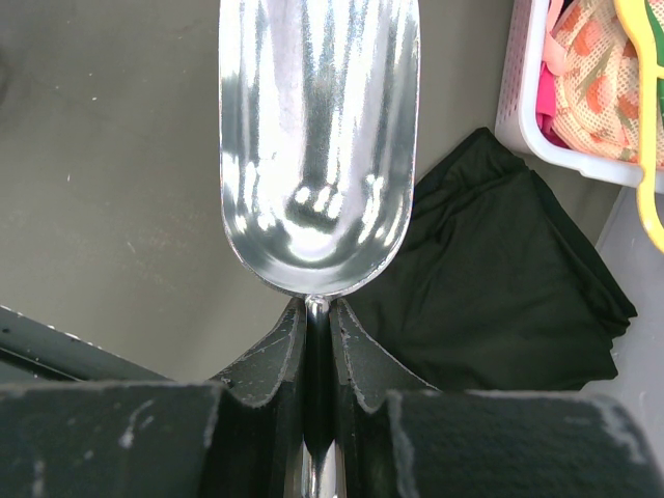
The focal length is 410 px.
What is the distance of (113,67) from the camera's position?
0.351 meters

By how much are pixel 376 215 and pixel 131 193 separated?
0.300 meters

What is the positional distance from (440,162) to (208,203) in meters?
0.229

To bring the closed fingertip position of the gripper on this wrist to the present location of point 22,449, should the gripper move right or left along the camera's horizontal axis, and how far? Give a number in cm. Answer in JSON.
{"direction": "left", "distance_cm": 2.0}

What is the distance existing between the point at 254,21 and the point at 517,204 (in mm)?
317

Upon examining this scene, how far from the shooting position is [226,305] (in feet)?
1.228

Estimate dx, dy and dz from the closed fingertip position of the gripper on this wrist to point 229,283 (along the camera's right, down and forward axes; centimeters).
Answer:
(-9.0, 0.9, 22.5)

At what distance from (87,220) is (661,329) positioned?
536mm

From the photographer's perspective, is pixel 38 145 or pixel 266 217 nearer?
pixel 266 217

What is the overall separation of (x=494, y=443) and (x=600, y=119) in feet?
1.319

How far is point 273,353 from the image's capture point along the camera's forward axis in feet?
0.306

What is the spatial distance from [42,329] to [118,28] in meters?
0.271

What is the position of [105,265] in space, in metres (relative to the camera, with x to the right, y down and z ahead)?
(-0.199, 0.011, 0.354)

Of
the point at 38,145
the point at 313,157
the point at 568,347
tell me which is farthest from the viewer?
the point at 568,347

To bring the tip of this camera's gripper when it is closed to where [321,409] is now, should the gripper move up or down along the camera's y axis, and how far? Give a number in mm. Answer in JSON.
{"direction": "down", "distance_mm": 20}

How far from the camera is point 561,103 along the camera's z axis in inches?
14.09

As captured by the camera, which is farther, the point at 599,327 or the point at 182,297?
the point at 599,327

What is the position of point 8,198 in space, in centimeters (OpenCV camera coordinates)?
(-27.3, -4.5, 33.9)

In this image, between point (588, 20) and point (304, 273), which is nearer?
point (304, 273)

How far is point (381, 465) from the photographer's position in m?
0.035

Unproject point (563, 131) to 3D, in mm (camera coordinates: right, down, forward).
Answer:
(210, -110, 364)

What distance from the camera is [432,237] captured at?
14.20 inches

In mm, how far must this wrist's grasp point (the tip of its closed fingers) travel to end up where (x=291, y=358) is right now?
59

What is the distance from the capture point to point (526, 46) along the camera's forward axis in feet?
1.025

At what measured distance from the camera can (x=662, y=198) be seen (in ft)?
1.146

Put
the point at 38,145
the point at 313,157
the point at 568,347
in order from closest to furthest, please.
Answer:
the point at 313,157 → the point at 38,145 → the point at 568,347

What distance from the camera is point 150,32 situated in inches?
14.00
